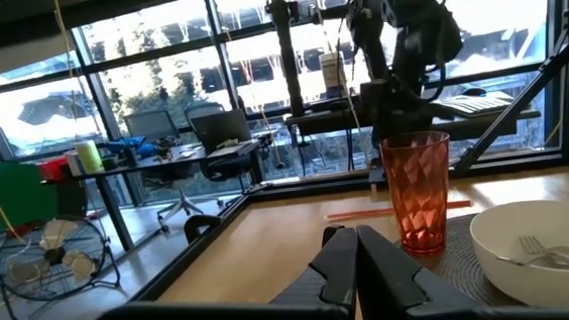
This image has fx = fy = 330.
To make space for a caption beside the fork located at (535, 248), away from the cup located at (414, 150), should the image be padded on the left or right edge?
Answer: right
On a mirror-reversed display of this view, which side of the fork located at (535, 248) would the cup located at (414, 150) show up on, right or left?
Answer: right
